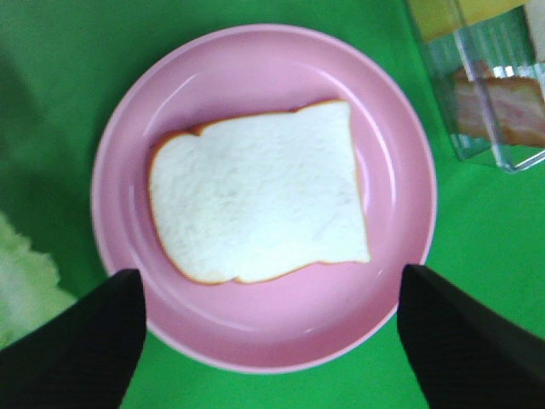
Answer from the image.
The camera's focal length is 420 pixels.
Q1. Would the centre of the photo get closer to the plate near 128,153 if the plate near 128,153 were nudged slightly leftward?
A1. no

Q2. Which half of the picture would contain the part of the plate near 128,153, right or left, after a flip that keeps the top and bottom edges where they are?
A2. right

